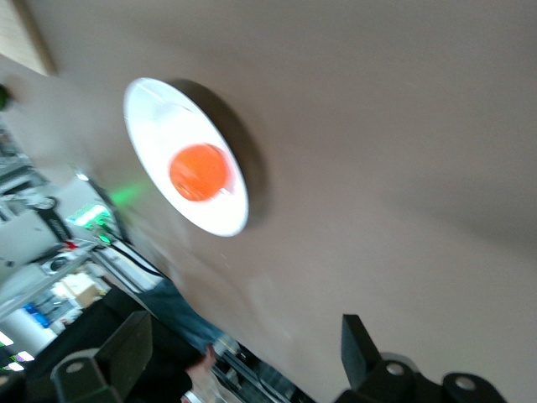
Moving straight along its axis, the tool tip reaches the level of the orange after 8.9 inches.
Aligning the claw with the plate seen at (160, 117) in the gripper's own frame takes 5.1 inches to the left and 5.5 inches up.
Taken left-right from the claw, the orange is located 2.8 inches to the left.
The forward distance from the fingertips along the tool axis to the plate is 11.0 inches.
